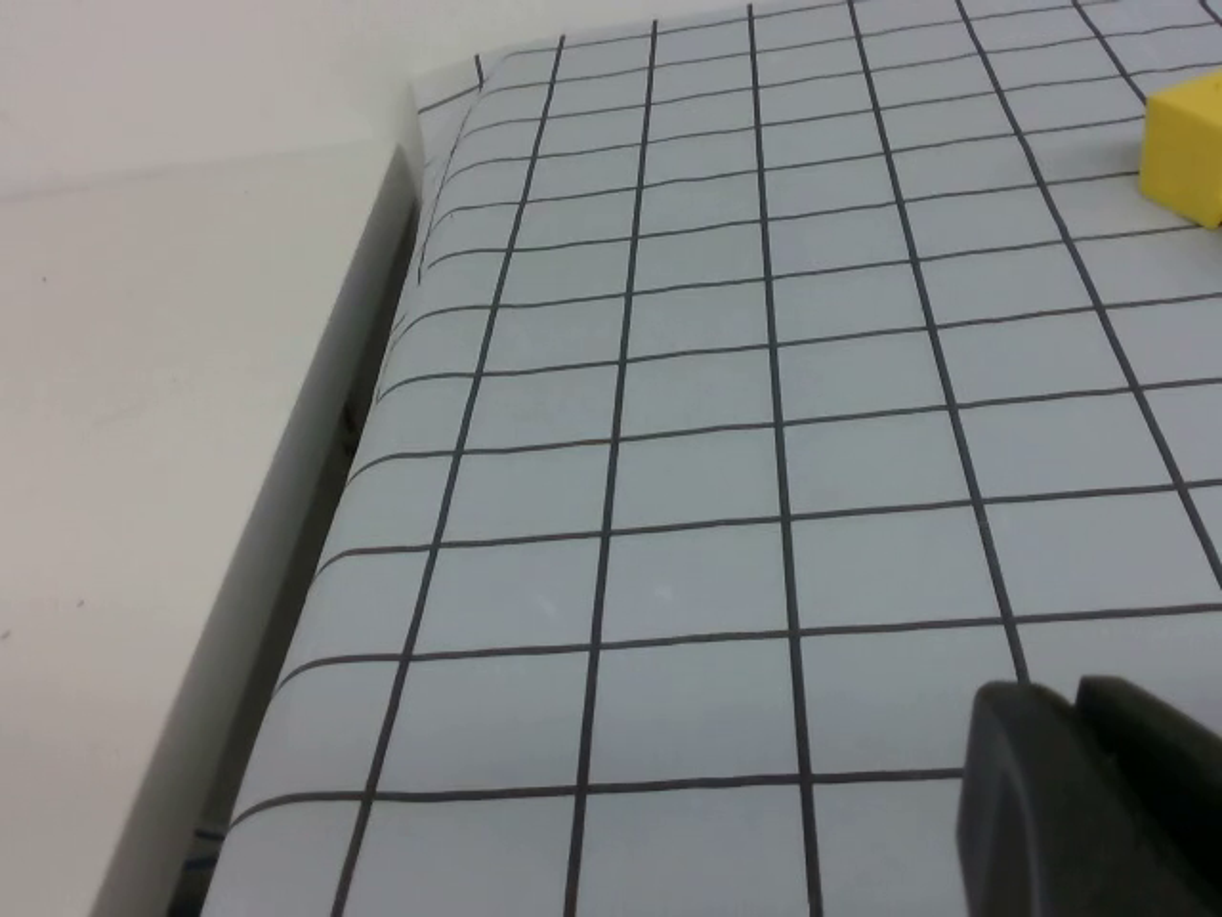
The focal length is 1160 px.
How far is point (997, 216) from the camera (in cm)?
40.1
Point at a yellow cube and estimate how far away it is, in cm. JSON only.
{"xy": [1180, 151], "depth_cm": 37.1}
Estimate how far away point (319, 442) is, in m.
0.468
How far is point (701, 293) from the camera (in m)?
0.396
